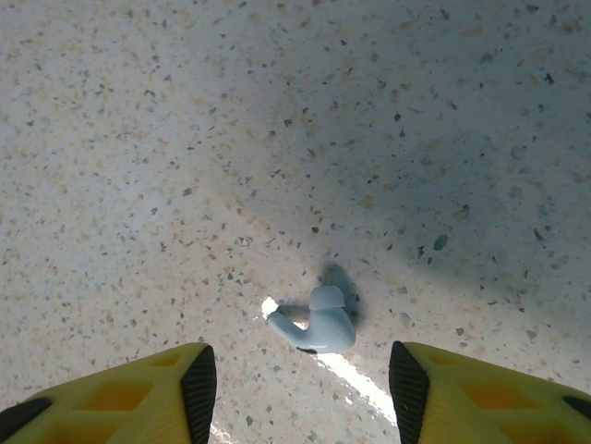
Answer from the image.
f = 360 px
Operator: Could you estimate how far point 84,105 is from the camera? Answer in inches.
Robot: 6.1
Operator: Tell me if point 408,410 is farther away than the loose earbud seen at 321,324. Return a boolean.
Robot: false
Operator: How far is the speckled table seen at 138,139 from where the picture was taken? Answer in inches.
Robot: 5.8
